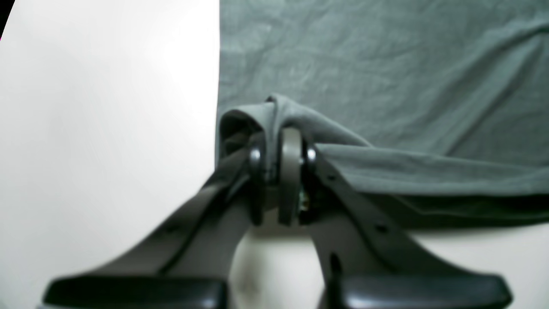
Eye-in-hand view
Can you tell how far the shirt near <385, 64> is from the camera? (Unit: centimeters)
22 centimeters.

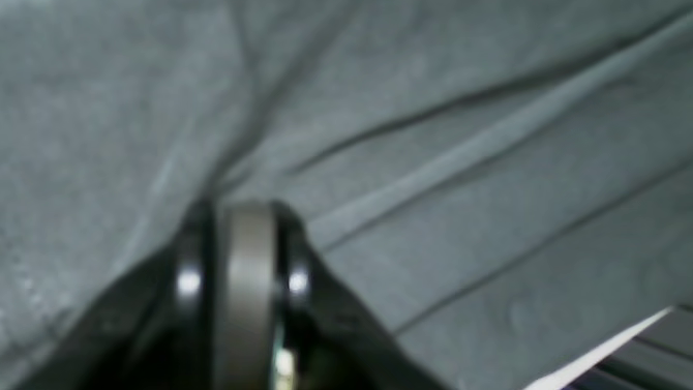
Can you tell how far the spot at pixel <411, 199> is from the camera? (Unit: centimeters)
15 centimeters.

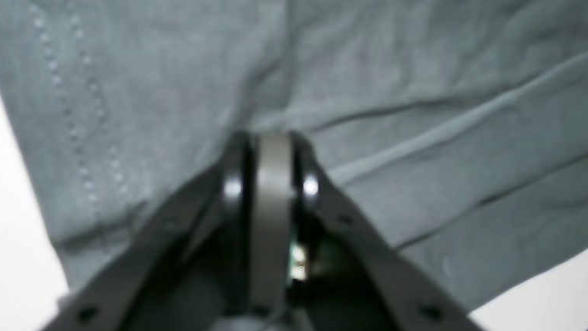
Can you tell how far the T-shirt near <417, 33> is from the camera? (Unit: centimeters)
15 centimeters.

